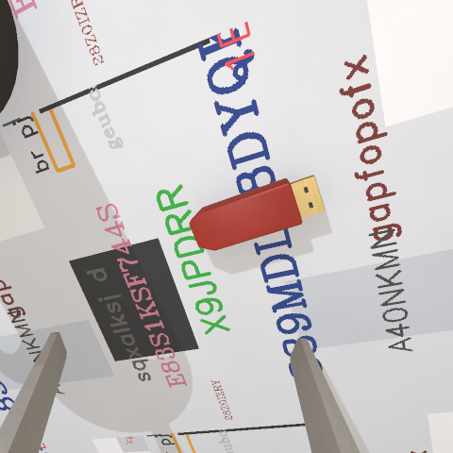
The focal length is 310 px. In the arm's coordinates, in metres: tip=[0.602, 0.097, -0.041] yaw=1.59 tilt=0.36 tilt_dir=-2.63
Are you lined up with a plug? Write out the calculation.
Plug: at (256, 213)
Spot straight below the gripper: (187, 313)
Offset right in the image ≈ 0.027 m
Offset up in the image ≈ 0.056 m
Image right, in the arm's axes = (cos(yaw), sin(yaw)) = (cos(1.59), sin(1.59)) = (-0.019, 1.000)
Image up, in the arm's axes = (-sin(yaw), cos(yaw)) = (-1.000, -0.019)
Move = offset right * image right + offset up * image up = 0.027 * (-0.019, 1.000) + 0.056 * (-1.000, -0.019) = (-0.057, 0.026) m
Target = tip + move = (0.602, 0.097) + (-0.057, 0.026) = (0.545, 0.123) m
Length of the move = sqrt((-0.057)^2 + 0.026^2) = 0.063 m
Lined up (within 0.02 m)? 0.063 >= 0.02, so no
